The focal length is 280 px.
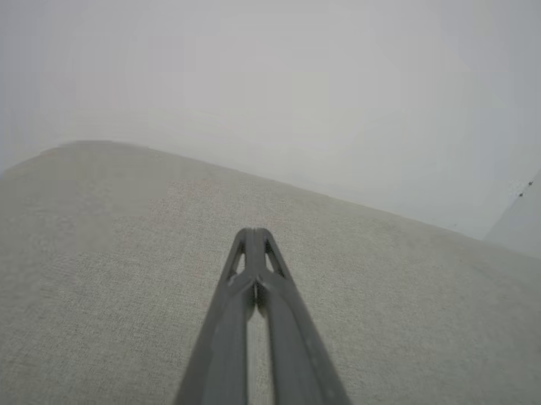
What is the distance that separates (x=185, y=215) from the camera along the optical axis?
332 millimetres

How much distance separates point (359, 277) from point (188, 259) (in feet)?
0.62

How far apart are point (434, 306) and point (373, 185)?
437mm

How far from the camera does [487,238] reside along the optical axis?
2.711ft

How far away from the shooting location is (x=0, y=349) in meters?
0.17

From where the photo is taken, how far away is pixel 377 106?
0.62 metres

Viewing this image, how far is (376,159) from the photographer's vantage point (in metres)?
0.68

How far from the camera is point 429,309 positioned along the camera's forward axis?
1.016 feet

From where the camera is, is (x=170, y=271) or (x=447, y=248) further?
(x=447, y=248)

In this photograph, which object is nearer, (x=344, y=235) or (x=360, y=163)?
(x=344, y=235)

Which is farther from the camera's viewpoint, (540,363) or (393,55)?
(393,55)

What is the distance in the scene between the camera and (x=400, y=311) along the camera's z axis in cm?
29.5

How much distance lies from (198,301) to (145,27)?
1.828ft

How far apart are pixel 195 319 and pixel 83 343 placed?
3.11 inches

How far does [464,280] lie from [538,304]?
0.418 feet

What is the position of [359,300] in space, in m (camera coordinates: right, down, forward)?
(0.091, 0.100, 0.291)

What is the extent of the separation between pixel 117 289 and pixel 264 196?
0.25 metres

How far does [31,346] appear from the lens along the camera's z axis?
0.574 ft

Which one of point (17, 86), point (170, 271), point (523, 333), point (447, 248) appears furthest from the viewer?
point (17, 86)

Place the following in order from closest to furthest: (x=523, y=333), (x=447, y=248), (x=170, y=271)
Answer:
(x=170, y=271) → (x=523, y=333) → (x=447, y=248)

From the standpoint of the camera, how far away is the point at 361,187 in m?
0.72

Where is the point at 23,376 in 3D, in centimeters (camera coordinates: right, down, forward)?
(-15.3, 10.9, 16.2)

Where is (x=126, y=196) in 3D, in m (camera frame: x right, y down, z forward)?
(-0.179, -0.008, 0.337)
